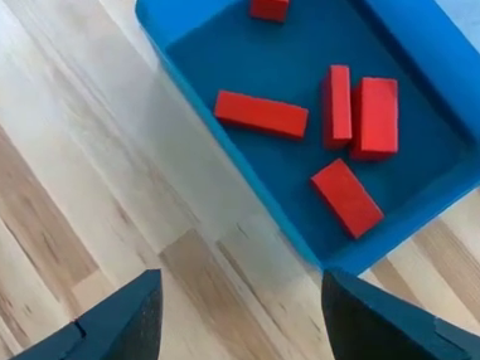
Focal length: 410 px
<question>please estimate depth for the red block at x=339, y=186
Use inches.</question>
<answer>12.9 inches</answer>
<question>Hey, how wide's the orange-red block at x=374, y=146 in inches?</question>
<answer>1.3 inches</answer>
<question>Can you estimate how wide the red block at x=339, y=186 actually is in inches?</question>
<answer>1.2 inches</answer>
<question>How much length does the red block at x=339, y=186 have in inches?</question>
<answer>2.3 inches</answer>
<question>What's the distance from my viewpoint to the tray at x=381, y=30 in inches?</question>
<answer>14.0 inches</answer>
<question>Give the depth of the orange-red block at x=374, y=146 relative to the camera. Use inches.</question>
<answer>12.7 inches</answer>
